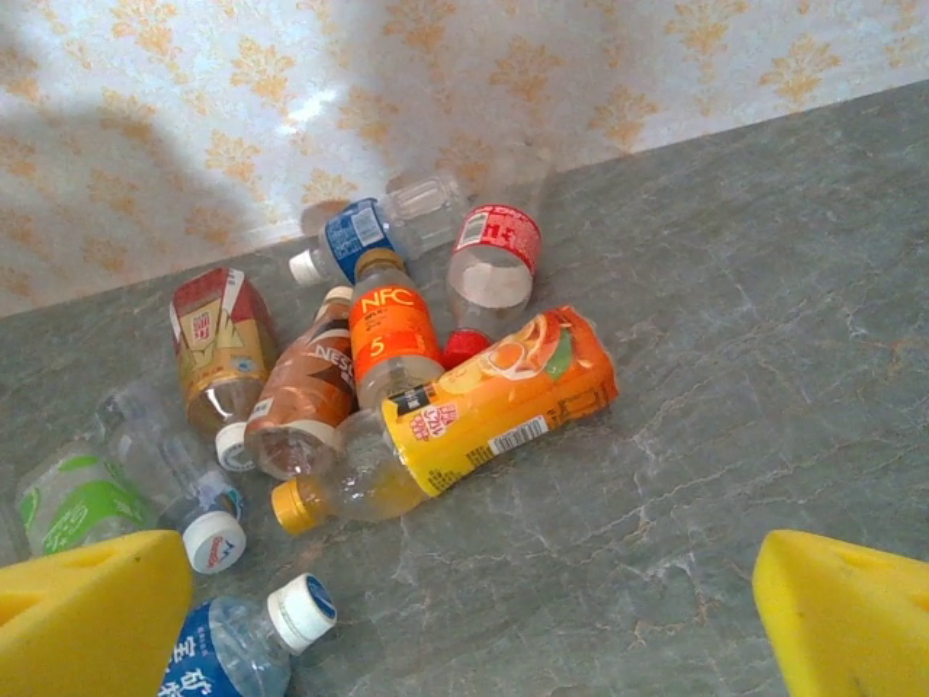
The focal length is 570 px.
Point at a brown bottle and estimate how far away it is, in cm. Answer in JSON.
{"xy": [307, 394], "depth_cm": 34.8}
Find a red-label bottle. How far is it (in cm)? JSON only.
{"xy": [494, 247], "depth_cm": 38.7}
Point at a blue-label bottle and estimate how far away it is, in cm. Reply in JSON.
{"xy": [219, 655], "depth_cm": 25.2}
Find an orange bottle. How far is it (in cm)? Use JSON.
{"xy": [486, 414], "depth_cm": 30.4}
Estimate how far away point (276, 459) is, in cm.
35.1
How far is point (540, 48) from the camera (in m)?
0.46
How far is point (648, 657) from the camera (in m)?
0.25
